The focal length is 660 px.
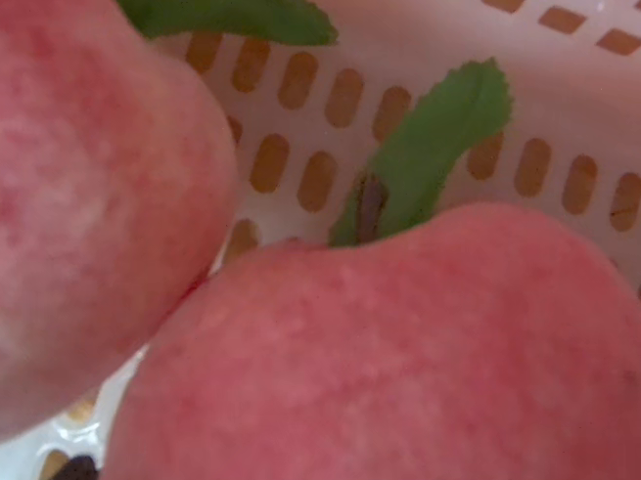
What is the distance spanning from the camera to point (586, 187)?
0.124 meters

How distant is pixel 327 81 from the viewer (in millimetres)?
125

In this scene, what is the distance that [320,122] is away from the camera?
0.125 m

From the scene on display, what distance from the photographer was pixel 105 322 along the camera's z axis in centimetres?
8.1

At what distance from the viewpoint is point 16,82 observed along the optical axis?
6.5 centimetres

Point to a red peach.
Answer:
(392, 453)

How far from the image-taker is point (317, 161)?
12.6cm

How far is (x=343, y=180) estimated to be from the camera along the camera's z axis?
0.126m

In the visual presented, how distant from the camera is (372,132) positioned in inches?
4.89
